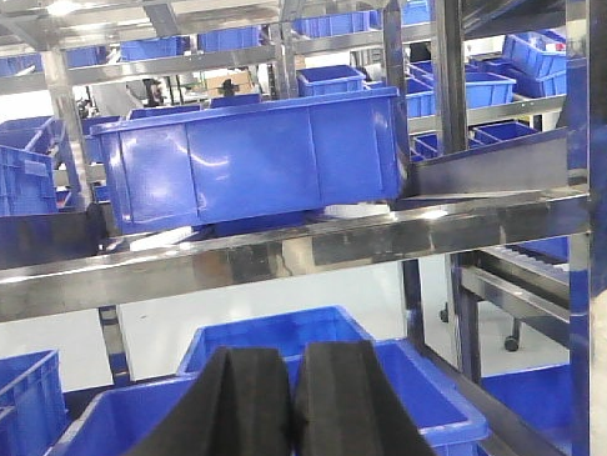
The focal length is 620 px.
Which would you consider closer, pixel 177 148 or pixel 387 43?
pixel 177 148

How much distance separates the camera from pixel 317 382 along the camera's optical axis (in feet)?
0.320

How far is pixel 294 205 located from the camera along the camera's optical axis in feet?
3.129

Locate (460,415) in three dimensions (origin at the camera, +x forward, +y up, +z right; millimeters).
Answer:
(656, -197, 164)

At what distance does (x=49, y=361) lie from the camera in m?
1.228

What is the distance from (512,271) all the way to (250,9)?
678mm

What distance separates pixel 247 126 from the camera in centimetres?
92.6

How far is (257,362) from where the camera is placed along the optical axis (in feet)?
0.351

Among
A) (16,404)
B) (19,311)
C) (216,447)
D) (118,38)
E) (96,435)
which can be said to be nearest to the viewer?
(216,447)

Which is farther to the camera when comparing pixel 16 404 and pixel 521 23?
pixel 521 23

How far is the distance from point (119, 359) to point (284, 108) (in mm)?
674

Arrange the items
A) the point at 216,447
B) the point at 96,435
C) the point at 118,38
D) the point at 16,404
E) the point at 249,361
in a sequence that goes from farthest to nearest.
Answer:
the point at 118,38, the point at 16,404, the point at 96,435, the point at 249,361, the point at 216,447

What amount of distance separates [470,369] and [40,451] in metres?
0.863

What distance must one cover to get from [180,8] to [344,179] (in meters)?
0.449

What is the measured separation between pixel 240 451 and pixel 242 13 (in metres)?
1.178

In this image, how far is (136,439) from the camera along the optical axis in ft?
3.009

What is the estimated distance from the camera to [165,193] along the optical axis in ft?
3.056

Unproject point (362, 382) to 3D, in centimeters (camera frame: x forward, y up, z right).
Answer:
(9.8, -2.4, 0.9)

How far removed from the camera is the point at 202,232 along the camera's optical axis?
91.7cm

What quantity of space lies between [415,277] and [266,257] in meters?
0.796

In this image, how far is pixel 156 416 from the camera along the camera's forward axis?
921 millimetres

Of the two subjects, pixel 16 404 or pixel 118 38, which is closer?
pixel 16 404

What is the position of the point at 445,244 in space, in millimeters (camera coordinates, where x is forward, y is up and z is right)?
(562, -15, 128)
